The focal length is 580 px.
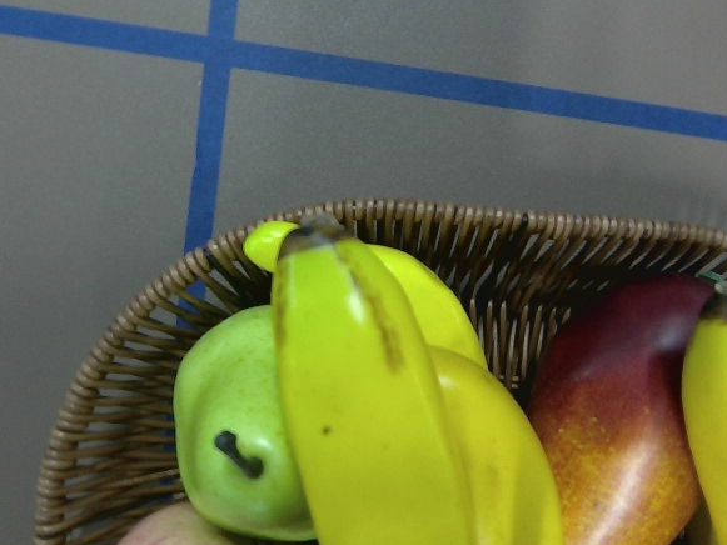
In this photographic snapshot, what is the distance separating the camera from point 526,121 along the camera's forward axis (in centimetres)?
22.9

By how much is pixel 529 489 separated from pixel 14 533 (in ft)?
0.671

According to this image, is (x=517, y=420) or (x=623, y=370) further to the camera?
(x=623, y=370)

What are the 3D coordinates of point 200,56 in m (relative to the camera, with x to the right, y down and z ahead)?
(-0.061, -0.081, 0.217)

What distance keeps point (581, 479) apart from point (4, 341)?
21.4 centimetres

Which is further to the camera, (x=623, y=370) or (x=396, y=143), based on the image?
(x=396, y=143)

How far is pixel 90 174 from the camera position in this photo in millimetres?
218

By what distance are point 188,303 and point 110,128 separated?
0.077 metres

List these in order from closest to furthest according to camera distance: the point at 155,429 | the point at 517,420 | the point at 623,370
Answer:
the point at 517,420
the point at 623,370
the point at 155,429

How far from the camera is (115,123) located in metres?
0.217

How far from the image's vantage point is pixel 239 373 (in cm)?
15.5

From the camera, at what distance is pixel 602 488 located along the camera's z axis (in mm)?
179

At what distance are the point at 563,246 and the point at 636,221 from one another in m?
0.024

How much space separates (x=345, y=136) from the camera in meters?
0.224

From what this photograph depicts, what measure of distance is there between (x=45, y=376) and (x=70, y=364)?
11mm

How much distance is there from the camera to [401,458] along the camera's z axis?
0.386 ft

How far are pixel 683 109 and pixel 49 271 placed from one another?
25.9 cm

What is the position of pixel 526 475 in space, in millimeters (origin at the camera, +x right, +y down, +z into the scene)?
(43, 54, 154)

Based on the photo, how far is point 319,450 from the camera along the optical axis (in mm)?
121

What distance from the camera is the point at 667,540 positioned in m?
0.185

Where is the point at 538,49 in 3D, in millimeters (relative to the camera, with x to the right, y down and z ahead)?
(69, -87, 227)

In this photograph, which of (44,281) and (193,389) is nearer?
(193,389)

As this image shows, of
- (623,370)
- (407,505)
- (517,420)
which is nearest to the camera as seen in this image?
(407,505)
